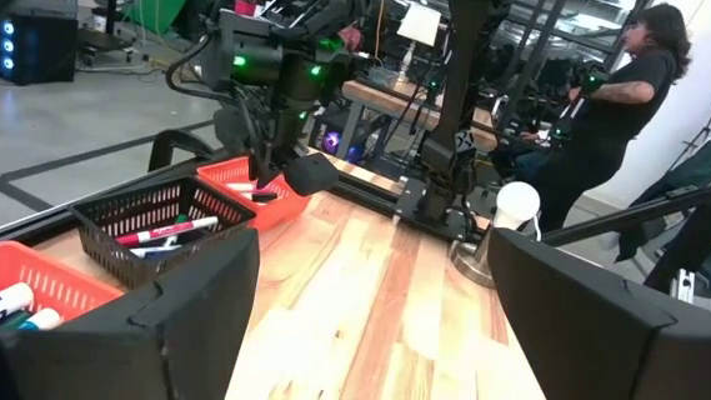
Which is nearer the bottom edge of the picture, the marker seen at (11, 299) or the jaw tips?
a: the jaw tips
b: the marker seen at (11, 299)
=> b
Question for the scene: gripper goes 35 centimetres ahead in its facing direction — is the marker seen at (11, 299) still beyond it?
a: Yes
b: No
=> b
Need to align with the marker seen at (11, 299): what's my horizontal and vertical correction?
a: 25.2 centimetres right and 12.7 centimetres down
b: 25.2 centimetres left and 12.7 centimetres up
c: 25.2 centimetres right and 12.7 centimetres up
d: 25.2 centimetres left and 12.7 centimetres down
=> d
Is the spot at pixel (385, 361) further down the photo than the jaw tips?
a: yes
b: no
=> a
